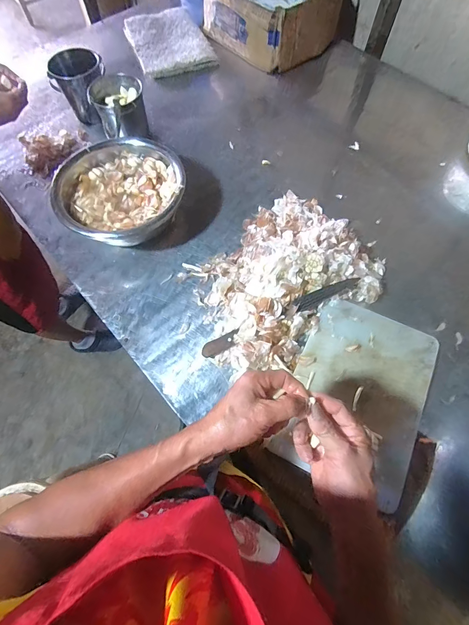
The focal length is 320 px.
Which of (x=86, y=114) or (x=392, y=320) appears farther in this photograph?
(x=86, y=114)

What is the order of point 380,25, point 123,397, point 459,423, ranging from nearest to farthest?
point 459,423
point 380,25
point 123,397

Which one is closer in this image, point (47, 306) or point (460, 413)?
point (460, 413)

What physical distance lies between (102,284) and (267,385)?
502mm

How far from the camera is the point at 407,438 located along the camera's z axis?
0.560 metres

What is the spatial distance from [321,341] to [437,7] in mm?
1100

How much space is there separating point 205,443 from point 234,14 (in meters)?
1.212

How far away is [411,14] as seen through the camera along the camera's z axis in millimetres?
988

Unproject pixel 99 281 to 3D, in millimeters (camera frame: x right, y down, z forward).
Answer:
(-307, -70, 717)

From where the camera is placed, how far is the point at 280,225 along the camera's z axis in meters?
0.727

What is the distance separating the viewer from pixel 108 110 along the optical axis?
0.803m

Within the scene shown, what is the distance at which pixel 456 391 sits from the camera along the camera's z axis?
602 mm

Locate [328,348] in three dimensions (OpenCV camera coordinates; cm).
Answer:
(18.8, 7.2, 62.9)

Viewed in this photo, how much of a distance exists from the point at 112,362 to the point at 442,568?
4.251ft

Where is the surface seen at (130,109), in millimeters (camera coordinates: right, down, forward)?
(-258, -504, 782)

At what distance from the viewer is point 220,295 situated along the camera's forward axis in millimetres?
672

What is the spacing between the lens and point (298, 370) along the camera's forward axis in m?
0.617

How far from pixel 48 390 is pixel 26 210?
0.860 meters

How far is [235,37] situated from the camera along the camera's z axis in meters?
1.024

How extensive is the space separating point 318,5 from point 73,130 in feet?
2.691

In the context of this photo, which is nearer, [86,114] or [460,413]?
[460,413]

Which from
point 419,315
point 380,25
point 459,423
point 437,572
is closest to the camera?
point 437,572

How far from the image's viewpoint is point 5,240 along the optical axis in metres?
0.842
